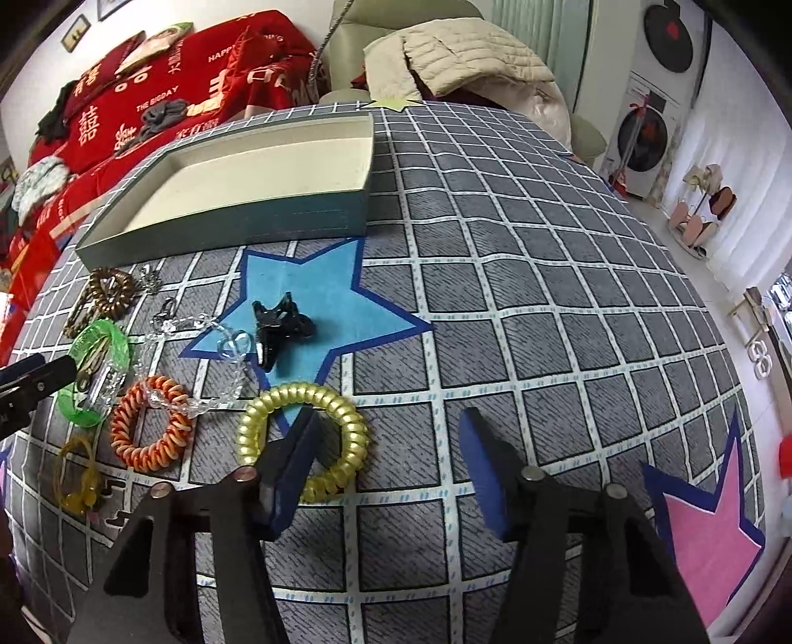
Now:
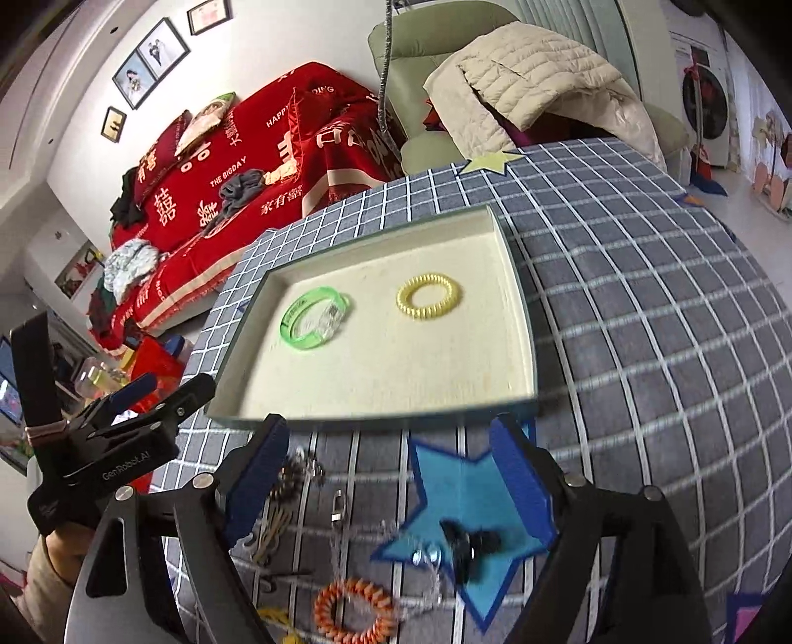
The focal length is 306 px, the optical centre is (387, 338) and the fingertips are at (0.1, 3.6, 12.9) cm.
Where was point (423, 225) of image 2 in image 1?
[308, 121]
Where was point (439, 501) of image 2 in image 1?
[258, 293]
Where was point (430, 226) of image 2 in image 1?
[314, 123]
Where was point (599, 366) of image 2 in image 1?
[438, 212]
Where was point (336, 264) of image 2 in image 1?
[226, 150]
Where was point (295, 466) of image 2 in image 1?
[137, 284]
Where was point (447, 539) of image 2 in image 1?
[255, 315]
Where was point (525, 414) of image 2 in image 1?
[355, 229]
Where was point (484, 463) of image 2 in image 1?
[309, 263]
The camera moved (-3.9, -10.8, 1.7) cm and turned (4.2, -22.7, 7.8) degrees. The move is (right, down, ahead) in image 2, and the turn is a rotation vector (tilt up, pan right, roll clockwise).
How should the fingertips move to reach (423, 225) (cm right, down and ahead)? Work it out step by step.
Match in image 1: (308, 121)
Lens distortion: too large to triangulate
Estimated depth ≈ 30.4 cm
Right of the camera ≈ 3.8 cm
Down from the camera ≈ -11.9 cm
From the fingertips = (right, down, depth) - fingertips = (3.8, -11.9, 30.4) - (0.1, 3.6, 12.9) = (3.7, -15.5, 17.5) cm
Between the fingers? no
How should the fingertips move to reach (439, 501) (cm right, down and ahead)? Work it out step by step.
Match in image 1: (258, 293)
Lens distortion: too large to triangulate
Estimated depth ≈ 16.8 cm
Right of the camera ≈ 3.2 cm
Down from the camera ≈ 10.1 cm
From the fingertips = (right, down, depth) - fingertips = (3.2, 10.1, 16.8) - (0.1, 3.6, 12.9) = (3.1, 6.5, 3.9) cm
Between the fingers? no
